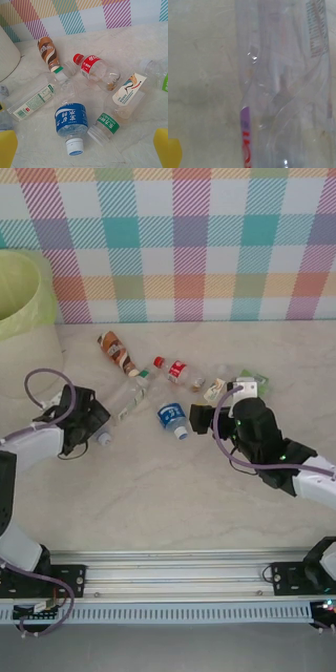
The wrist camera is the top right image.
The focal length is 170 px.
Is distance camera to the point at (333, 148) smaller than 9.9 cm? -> no
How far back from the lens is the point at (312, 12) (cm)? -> 14.7 cm
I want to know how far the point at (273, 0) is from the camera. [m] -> 0.136 m
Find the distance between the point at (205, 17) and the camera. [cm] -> 12.0 cm
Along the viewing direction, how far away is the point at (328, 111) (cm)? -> 14.5 cm
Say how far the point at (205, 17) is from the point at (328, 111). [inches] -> 5.0 in
